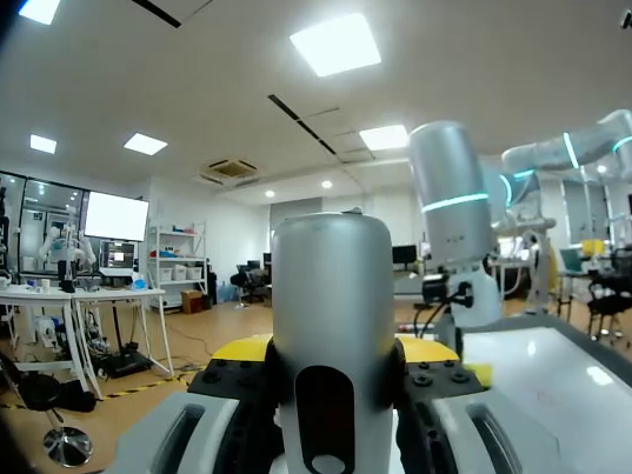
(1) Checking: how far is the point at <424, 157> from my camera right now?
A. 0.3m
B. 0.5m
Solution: A
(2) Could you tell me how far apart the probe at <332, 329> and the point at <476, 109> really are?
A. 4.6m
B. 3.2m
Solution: B
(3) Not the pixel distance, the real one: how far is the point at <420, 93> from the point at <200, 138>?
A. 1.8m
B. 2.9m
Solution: B
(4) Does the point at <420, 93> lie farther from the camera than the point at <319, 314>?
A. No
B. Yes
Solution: B
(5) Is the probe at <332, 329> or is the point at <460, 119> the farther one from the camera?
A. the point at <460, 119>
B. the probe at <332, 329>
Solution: A
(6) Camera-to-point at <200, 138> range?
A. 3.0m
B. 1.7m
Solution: A
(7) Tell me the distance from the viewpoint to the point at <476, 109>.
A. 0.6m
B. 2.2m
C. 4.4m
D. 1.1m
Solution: B
